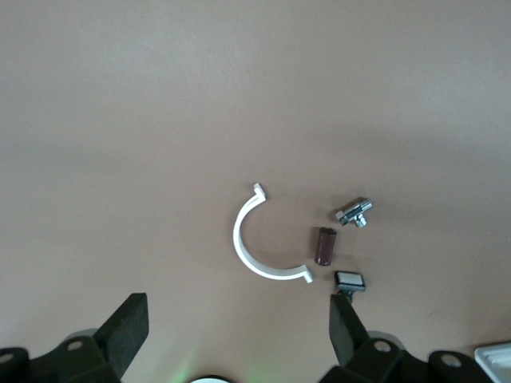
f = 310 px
Do you need to move left to be aligned with the white curved bracket? Answer in JSON.
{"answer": false}
Along the tool's pointing axis, how far past the tip is the white curved bracket, in centimeters? Answer in JSON.
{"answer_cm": 37.9}
